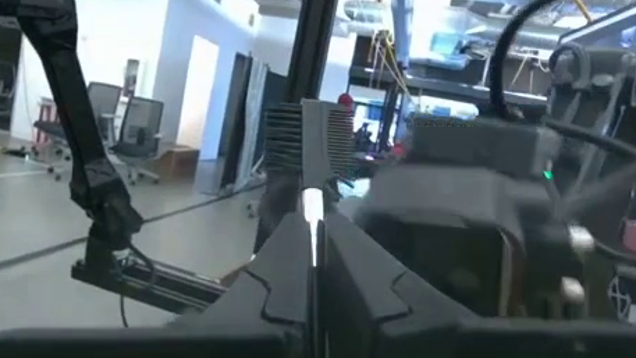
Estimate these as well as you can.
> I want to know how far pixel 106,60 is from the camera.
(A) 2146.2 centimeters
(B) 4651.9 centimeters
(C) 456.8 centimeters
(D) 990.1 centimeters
C
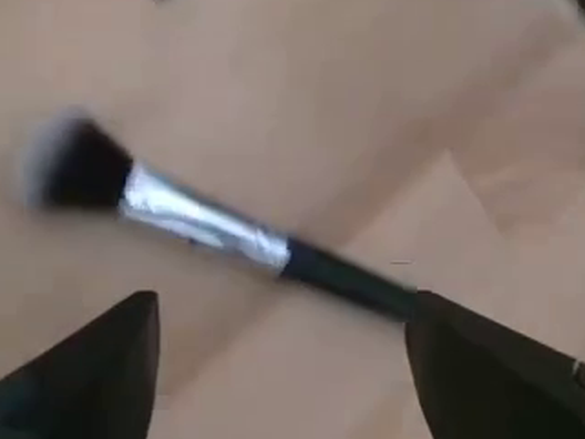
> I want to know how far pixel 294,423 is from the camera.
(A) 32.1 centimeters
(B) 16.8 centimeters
B
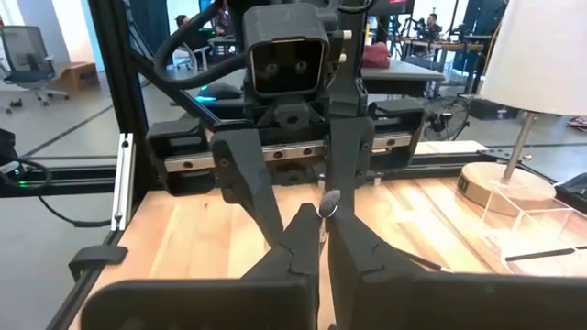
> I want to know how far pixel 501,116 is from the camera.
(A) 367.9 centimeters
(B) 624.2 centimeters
A
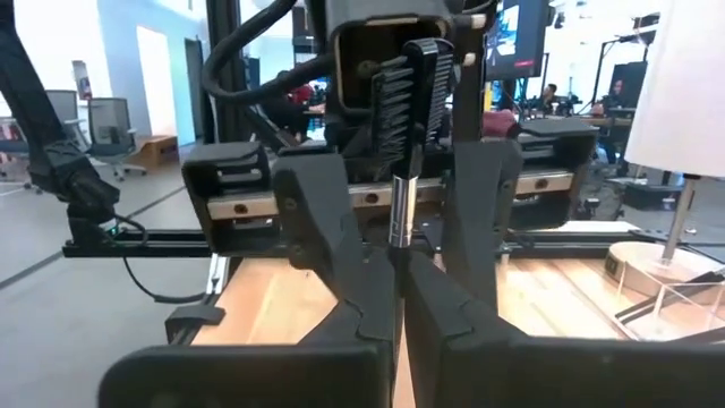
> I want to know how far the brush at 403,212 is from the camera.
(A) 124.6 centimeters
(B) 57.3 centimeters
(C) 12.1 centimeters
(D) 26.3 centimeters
C
